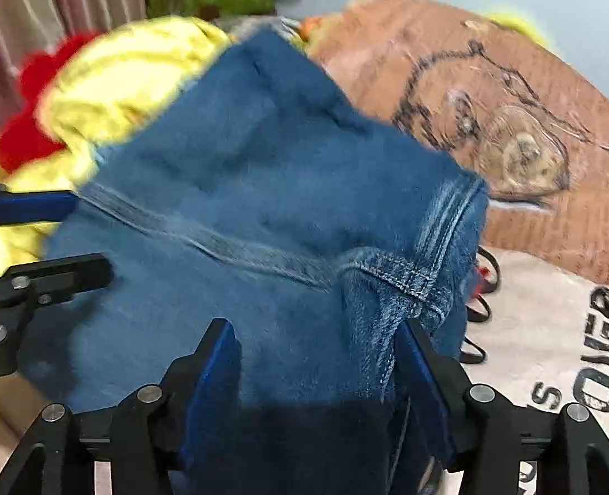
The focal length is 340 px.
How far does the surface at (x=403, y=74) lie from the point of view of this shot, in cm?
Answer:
About 31.1 cm from the camera.
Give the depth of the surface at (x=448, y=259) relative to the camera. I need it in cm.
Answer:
Somewhere near 13.1 cm.
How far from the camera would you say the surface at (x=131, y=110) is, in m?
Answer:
Depth: 0.286 m.
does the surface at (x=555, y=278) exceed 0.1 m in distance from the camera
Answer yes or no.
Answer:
yes
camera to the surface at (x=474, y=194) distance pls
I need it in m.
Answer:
About 0.149 m.
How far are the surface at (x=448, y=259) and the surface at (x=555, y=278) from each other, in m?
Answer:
~0.182 m
